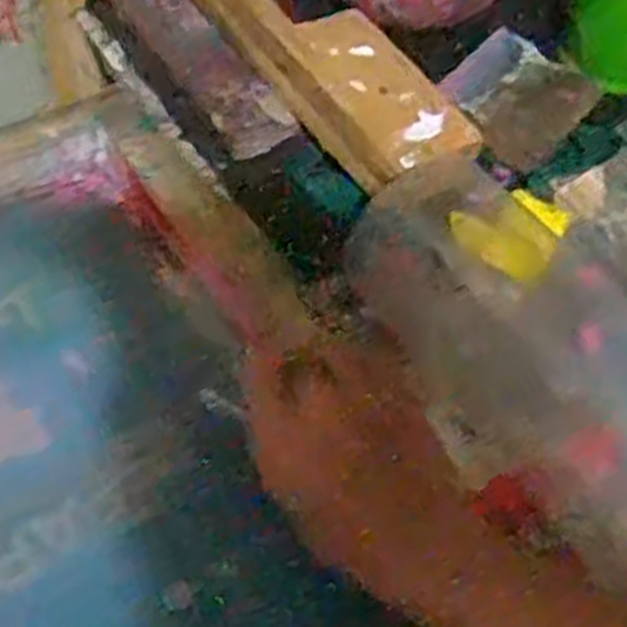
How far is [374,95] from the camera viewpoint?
609mm

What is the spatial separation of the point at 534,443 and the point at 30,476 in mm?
268

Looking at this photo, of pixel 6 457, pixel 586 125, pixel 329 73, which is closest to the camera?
pixel 6 457

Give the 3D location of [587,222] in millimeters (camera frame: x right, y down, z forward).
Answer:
(175, -58, 650)

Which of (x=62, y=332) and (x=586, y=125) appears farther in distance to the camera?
(x=586, y=125)

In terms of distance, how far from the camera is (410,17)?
0.692 meters

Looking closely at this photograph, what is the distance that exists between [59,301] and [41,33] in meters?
0.256

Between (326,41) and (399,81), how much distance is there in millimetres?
58

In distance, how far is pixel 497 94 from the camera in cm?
68.5

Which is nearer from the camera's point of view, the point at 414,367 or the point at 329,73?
the point at 414,367

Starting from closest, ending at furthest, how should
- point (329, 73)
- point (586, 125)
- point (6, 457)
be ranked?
point (6, 457) < point (329, 73) < point (586, 125)

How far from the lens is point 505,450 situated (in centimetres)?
54.6

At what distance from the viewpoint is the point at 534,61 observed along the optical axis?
69.8 centimetres

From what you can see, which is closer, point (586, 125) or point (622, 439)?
point (622, 439)

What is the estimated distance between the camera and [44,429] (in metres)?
0.536

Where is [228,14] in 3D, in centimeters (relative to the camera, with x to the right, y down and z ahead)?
(-5.6, -19.9, 67.3)

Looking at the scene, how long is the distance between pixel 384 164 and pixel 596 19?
0.227m

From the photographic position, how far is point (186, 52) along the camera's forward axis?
697mm

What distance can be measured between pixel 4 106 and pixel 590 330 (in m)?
0.459

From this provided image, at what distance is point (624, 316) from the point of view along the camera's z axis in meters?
0.586

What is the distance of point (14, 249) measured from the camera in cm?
59.1

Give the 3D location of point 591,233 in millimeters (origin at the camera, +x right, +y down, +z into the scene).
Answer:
(176, -51, 643)

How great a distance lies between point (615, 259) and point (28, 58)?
17.24 inches
